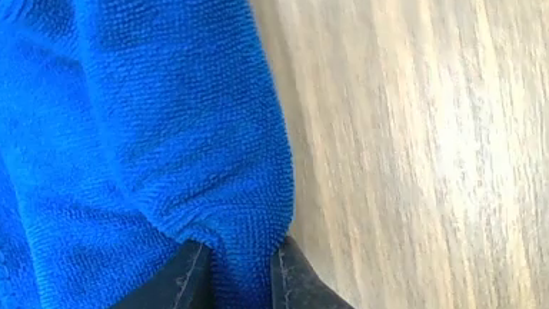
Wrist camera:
How far would my fingertips travel in a straight line to get to the blue towel at [22, 139]?
1: 14.7 cm
2: 6.4 cm
3: 9.7 cm
Answer: 2
